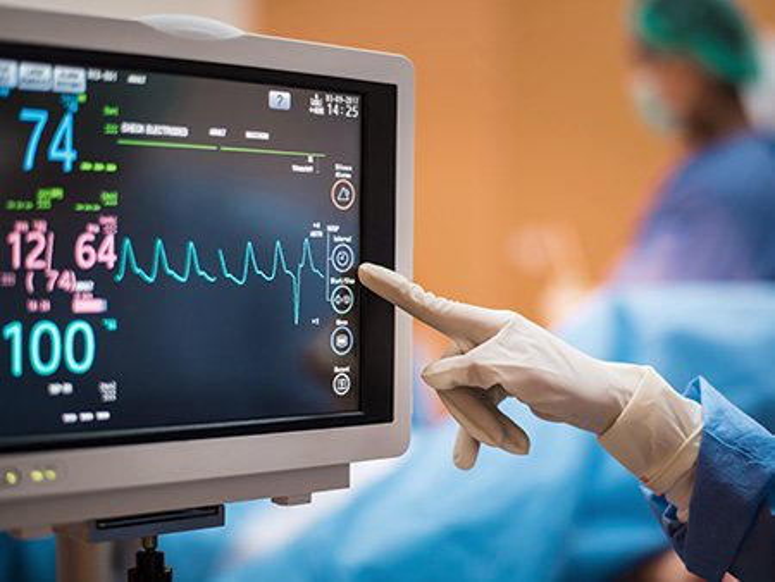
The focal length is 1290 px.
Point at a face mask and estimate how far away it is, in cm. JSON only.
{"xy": [651, 104], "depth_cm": 228.0}
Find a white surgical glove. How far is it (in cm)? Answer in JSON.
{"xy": [548, 388], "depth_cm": 75.5}
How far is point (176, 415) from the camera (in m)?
0.687
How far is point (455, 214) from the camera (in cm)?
245.1
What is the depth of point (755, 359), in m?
1.031
